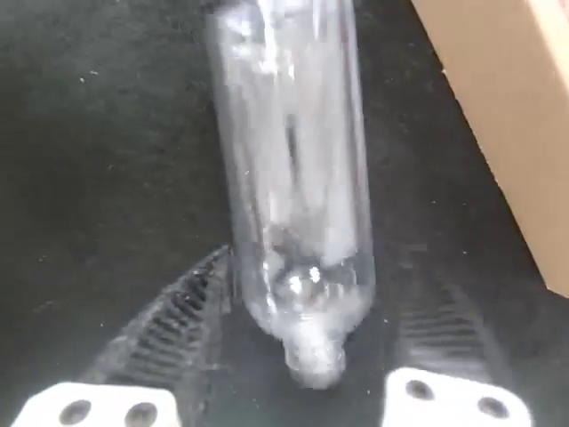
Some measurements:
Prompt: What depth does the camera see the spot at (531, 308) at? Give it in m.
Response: 0.167 meters

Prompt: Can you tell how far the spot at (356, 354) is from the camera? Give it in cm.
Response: 16.2 centimeters

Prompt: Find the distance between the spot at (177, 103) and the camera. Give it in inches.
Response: 5.8 inches

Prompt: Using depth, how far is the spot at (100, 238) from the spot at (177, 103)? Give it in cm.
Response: 5.7 centimeters

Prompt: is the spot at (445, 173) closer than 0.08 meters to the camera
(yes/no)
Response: No

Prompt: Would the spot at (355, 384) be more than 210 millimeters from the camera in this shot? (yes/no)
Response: No

